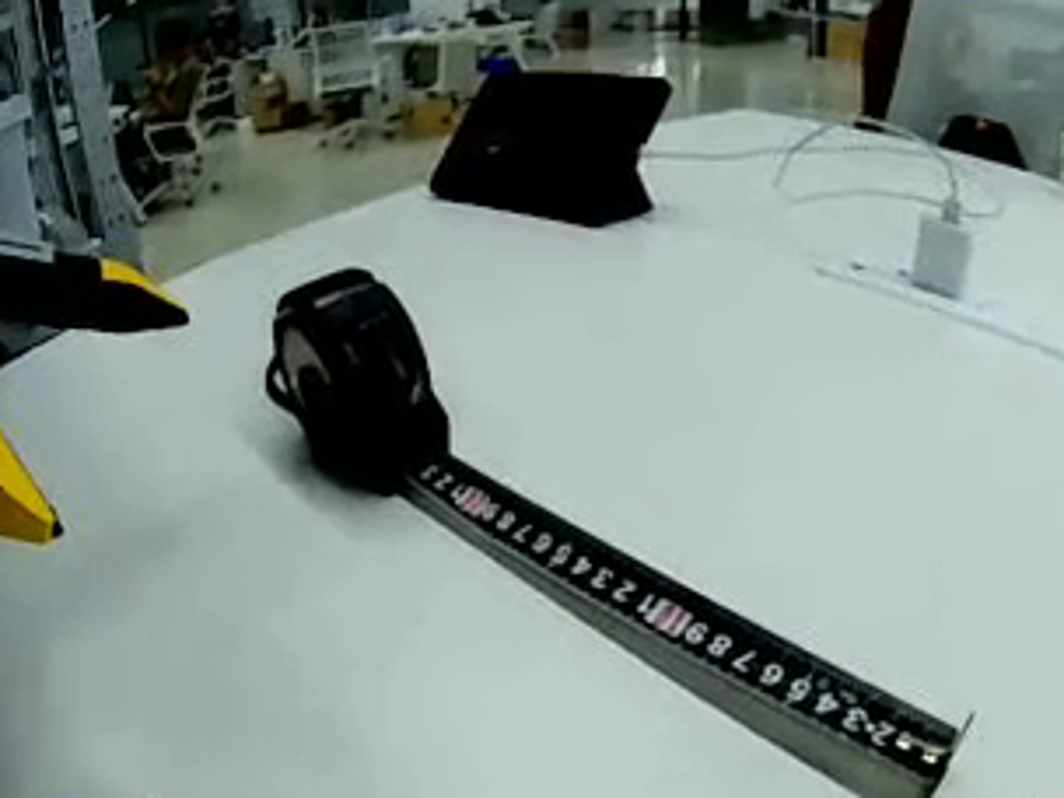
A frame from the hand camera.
If the camera photo were rotated 360 degrees, which side of the tape measure @ <348, 369> would the black numbered blade @ <852, 733> appear on: left or right? Answer: right
To widen the gap between the tape measure @ <348, 369> and the black numbered blade @ <852, 733> by nudging only the black numbered blade @ <852, 733>, which side of the black numbered blade @ <852, 733> do you touch, left or right, in the camera's view? Answer: left
For an observer way out past the black numbered blade @ <852, 733> and the tape measure @ <348, 369>, facing the camera, which would be the foreground object, the tape measure @ <348, 369> or the black numbered blade @ <852, 733>? Answer: the tape measure
To focus on the black numbered blade @ <852, 733> instead of the tape measure @ <348, 369>, should a photographer set the lens nearer or farther? Answer: nearer
